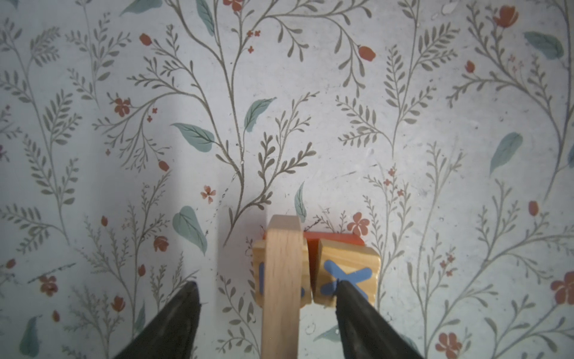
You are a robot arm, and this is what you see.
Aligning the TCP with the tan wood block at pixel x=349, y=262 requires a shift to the right.
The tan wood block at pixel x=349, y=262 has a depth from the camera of 10.3 cm.
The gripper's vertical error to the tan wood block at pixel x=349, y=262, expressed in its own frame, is 0.5 cm up.
